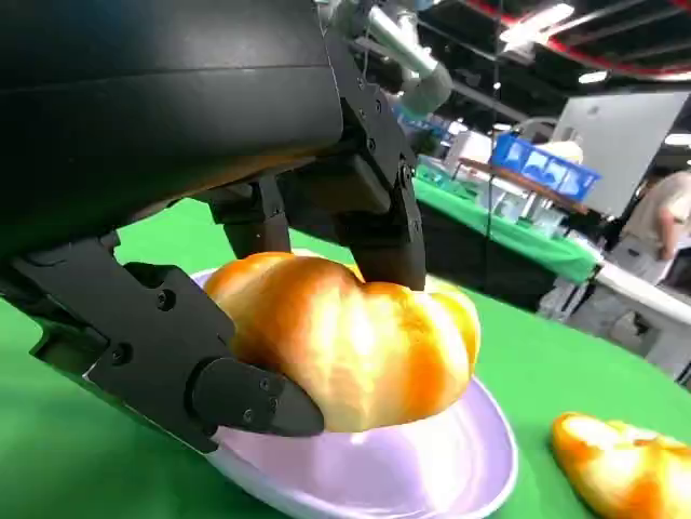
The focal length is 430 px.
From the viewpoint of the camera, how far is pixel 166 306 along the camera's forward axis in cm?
8.5

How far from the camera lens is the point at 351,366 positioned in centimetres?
11.6

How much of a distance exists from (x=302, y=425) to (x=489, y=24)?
5.95m

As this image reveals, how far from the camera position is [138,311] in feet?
0.26

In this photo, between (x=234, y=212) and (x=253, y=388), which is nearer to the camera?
(x=253, y=388)

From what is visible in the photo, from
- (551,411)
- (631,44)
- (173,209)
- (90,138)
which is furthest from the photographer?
(631,44)

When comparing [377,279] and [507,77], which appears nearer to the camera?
[377,279]

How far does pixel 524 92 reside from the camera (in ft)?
17.10

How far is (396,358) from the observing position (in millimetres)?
122

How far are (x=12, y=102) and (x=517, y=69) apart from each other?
5968 mm

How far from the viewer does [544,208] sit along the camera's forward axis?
0.93 m

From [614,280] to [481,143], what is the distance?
116.4 cm

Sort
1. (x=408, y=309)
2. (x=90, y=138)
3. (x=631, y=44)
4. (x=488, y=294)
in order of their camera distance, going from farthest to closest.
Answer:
(x=631, y=44), (x=488, y=294), (x=408, y=309), (x=90, y=138)

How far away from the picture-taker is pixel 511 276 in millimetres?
907

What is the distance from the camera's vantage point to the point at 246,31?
6.9 cm

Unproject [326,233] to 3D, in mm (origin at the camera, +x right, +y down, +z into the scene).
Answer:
(-50, -57, 871)

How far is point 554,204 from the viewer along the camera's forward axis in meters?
0.96

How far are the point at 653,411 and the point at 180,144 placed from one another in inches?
19.60

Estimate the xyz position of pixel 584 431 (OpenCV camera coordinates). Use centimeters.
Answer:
(13.8, 10.2, 24.9)

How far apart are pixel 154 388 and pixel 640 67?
6.36 metres

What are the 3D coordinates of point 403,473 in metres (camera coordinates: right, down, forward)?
(0.024, 0.098, 0.194)

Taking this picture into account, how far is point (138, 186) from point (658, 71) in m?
6.32
